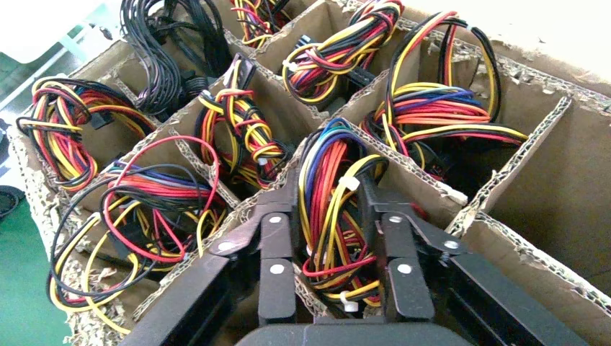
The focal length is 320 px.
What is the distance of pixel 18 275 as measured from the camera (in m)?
1.304

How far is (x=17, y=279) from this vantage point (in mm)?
1296

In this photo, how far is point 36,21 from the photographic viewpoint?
0.975 meters

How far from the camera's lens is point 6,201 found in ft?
4.718

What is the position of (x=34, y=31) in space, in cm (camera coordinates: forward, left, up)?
(95.0, 83.6, 44.1)

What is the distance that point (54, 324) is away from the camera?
1172 mm

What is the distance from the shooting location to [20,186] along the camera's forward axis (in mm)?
1459

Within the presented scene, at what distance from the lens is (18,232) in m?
1.421

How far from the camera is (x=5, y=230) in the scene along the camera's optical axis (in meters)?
1.445

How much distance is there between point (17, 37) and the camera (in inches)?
37.52
